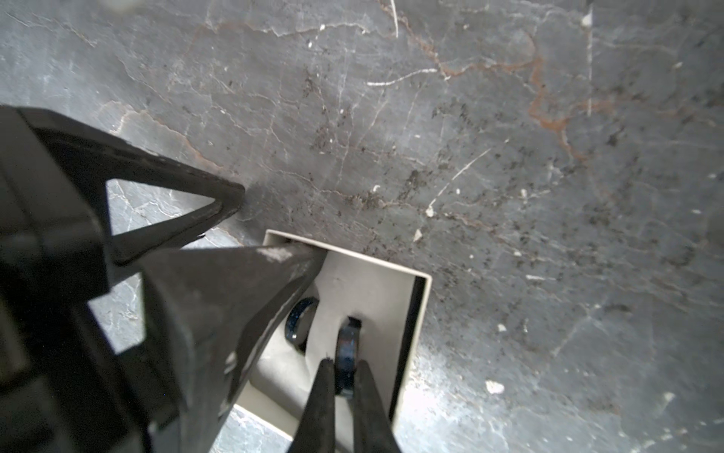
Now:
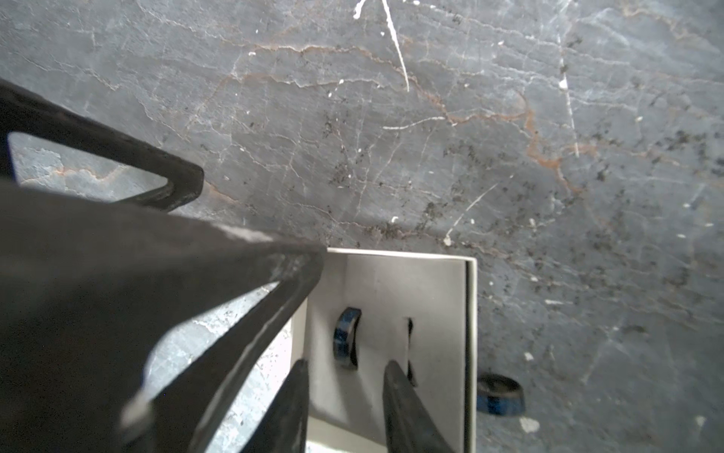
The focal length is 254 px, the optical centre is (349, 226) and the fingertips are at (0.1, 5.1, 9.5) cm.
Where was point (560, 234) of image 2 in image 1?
[553, 207]
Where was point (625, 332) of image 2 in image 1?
[607, 310]
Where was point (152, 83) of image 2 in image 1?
[128, 37]
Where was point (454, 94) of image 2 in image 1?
[451, 39]
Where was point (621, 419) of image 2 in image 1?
[586, 389]
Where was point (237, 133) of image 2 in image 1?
[217, 93]
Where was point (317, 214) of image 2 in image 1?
[299, 182]
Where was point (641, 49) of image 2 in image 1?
out of view
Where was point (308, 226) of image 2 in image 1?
[290, 194]
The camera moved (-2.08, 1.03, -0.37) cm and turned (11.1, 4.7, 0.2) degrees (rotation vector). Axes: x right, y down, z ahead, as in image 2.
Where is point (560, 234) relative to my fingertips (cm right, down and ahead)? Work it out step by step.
Same point in image 1: (553, 207)
Lens distortion: small
Corrected for the turn = (553, 207) rotated by (-11.1, -4.7, -0.2) degrees = (521, 255)
Parallax in x = 521 − 560 = -39 px
Pixels from centre = 521 − 349 = 172 px
Depth = (focal length × move right − pixels from centre × move ahead) / parallax = (254 × (-2.08) − 172 × (-0.37)) / (-39) = (-528.32 − (-63.64)) / (-39) = -464.68 / (-39) = 11.9 cm
Right of the camera = (x − centre x) × depth / focal length = (560 − 349) × 11.9 / 254 = 9.9 cm
Down from the camera = (y − centre y) × depth / focal length = (234 − 226) × 11.9 / 254 = 0.4 cm
From the fingertips = (right, down, depth) − fingertips = (9.9, 0.4, 11.9) − (0.1, 5.1, 9.5) = (9.8, -4.7, 2.4) cm
Between the fingers? no
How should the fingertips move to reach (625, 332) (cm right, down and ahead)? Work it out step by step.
Same point in image 1: (607, 310)
Lens distortion: small
Corrected for the turn = (607, 310) rotated by (-11.1, -4.7, -0.2) degrees = (587, 359)
Parallax in x = 587 − 625 = -38 px
Pixels from centre = 587 − 349 = 238 px
Depth = (focal length × move right − pixels from centre × move ahead) / parallax = (254 × (-2.08) − 238 × (-0.37)) / (-38) = (-528.32 − (-88.06)) / (-38) = -440.26 / (-38) = 11.6 cm
Right of the camera ≈ 12.7 cm
Down from the camera ≈ 4.5 cm
From the fingertips = (right, down, depth) − fingertips = (12.7, 4.5, 11.6) − (0.1, 5.1, 9.5) = (12.6, -0.6, 2.1) cm
Between the fingers? no
